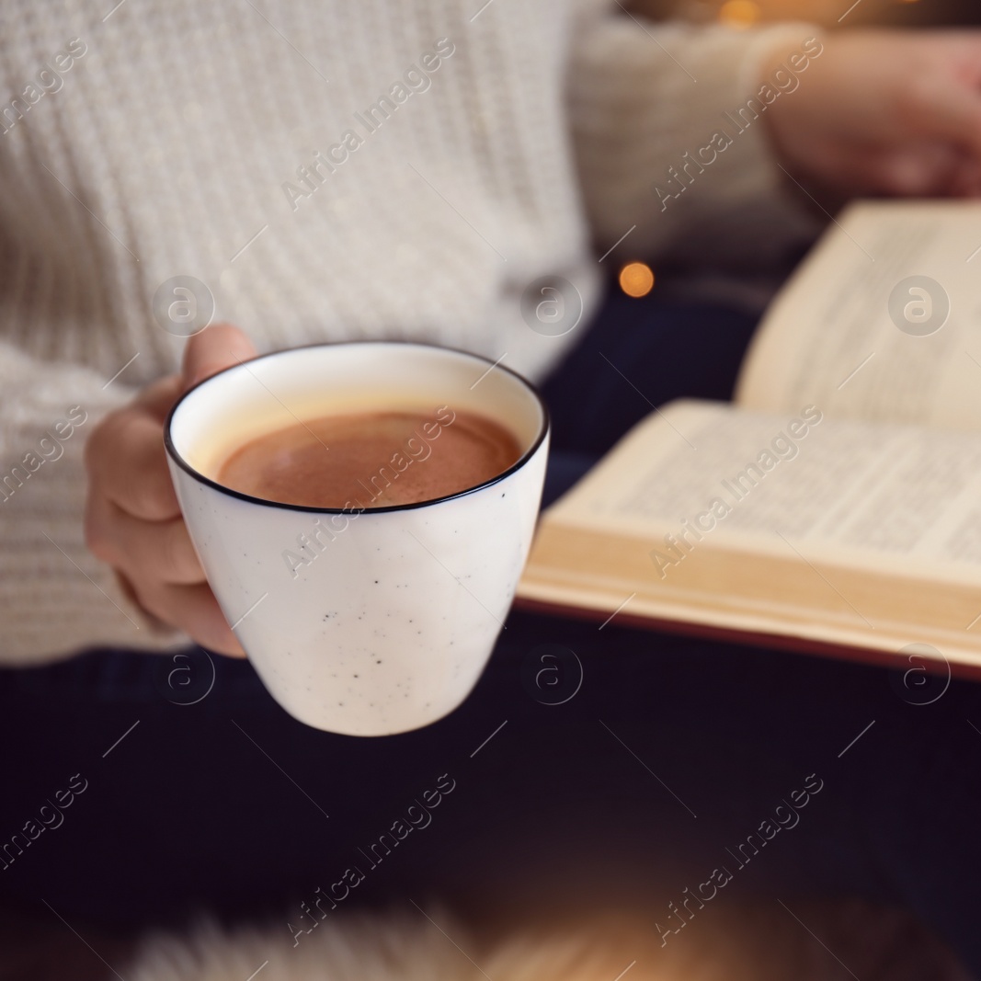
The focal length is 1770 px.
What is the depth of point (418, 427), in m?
0.402
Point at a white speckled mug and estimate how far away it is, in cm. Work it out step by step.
Location: (359, 565)
Endpoints: (309, 347), (409, 727)
Size in the image = sqrt((409 - 309)^2 + (727 - 347)^2) = 393 px
Real size ≈ 8.6 cm
Distance from the camera = focal length * real size / size in the image = 1770 * 8.6 / 393 = 38.7 cm
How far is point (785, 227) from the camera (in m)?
0.774
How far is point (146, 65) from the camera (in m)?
0.548
